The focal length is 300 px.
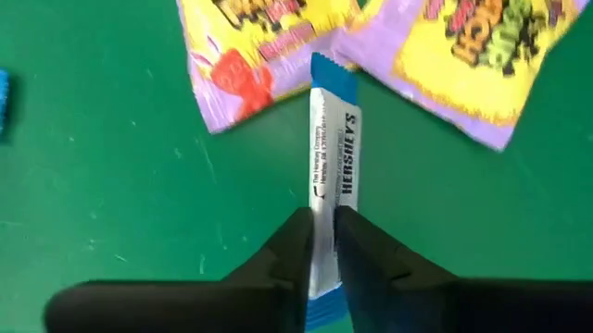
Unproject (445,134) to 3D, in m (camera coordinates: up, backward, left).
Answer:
(0.015, -0.128, -0.063)

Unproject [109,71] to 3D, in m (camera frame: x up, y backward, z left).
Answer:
(0.042, -0.129, 0.082)

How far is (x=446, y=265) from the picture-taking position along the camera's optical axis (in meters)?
0.12

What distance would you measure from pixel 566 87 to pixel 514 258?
7.8cm

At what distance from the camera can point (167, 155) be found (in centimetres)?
12.7

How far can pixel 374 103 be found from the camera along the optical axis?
12.8 cm

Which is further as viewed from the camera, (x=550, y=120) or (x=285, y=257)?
(x=550, y=120)

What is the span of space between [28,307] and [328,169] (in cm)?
13.6

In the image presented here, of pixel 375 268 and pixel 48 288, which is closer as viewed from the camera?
pixel 375 268

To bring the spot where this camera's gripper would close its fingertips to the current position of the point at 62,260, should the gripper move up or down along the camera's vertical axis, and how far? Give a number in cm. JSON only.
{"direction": "down", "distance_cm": 1.9}

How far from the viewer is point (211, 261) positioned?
12.5 centimetres

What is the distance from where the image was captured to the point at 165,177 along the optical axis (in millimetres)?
126

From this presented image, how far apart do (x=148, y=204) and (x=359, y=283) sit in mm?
93

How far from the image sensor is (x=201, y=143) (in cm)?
12.7

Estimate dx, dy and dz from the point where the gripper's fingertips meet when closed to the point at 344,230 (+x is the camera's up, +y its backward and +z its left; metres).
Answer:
(0.001, 0.021, -0.003)

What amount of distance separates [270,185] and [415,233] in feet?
0.21

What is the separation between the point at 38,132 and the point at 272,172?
10.2 cm

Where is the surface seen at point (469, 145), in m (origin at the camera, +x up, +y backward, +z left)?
(0.010, -0.128, -0.073)

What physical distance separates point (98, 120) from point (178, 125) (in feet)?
0.11

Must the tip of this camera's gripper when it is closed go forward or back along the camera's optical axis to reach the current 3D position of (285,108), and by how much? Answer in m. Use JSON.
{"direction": "forward", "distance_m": 0.018}

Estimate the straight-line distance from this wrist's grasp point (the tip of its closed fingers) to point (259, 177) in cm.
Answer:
3.5

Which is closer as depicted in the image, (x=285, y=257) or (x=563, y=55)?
(x=285, y=257)

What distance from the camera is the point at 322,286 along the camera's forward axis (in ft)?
0.35

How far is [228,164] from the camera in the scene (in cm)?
12.7

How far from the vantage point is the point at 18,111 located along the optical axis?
0.419 feet
